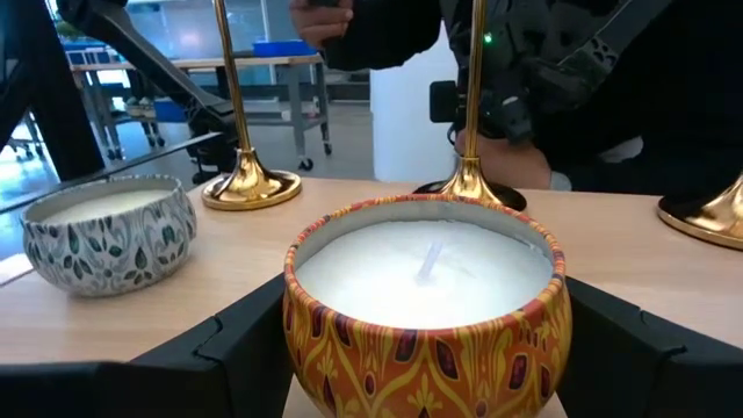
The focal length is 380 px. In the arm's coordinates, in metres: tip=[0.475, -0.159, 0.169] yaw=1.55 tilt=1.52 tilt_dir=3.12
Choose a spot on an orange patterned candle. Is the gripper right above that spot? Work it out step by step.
Orange patterned candle: at (426, 304)
Spot straight below the gripper: (408, 278)
Gap right in the picture ≈ 0.002 m
Gap up in the picture ≈ -0.030 m
Picture right, in the arm's axes = (cos(yaw), sin(yaw)) = (cos(1.55), sin(1.55)) = (0.021, 1.000)
Picture up, in the arm's axes = (-sin(yaw), cos(yaw)) = (-1.000, 0.021)
Move = gap right × picture right + gap up × picture up = 0.002 × (0.021, 1.000) + (-0.030) × (-1.000, 0.021) = (0.030, 0.001) m
Goal = tip + move = (0.475, -0.159) + (0.030, 0.001) = (0.505, -0.158) m
Distance to move = √(0.030² + 0.001²) = 0.030 m
Lined up (within 0.02 m)? 0.030 ≥ 0.02, so no
